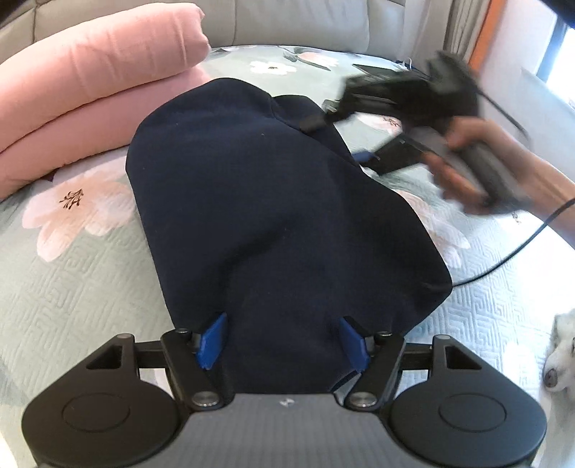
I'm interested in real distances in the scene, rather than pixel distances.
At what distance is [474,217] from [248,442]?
17.56 inches

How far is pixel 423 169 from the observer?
0.397 metres

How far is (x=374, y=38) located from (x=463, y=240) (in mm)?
1153

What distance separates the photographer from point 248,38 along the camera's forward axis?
0.693 meters

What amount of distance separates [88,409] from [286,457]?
5.0 cm

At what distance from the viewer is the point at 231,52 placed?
66.6 cm

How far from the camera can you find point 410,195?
0.344 meters

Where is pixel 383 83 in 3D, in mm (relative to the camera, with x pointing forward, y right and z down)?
(196, 90, -157)

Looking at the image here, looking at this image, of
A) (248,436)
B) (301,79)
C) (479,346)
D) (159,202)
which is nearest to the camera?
(248,436)

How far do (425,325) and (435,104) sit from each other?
21.7 centimetres

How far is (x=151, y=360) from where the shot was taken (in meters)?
0.085

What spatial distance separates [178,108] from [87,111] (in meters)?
0.173

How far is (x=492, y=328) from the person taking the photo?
235mm

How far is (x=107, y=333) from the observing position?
7.39 inches

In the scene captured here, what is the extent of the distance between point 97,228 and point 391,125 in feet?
1.820

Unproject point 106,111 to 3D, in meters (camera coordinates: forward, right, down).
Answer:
(0.264, -0.246, -0.196)

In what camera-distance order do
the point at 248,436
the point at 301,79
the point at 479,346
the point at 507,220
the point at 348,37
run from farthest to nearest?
the point at 348,37 → the point at 301,79 → the point at 507,220 → the point at 479,346 → the point at 248,436

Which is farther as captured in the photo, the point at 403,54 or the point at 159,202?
the point at 403,54

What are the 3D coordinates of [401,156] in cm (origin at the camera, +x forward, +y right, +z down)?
(28.9, 14.2, -12.0)

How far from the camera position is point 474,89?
167 millimetres

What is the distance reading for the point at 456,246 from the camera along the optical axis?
0.300m

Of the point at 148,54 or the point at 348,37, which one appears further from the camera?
the point at 348,37

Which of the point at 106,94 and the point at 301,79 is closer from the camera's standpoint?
the point at 106,94
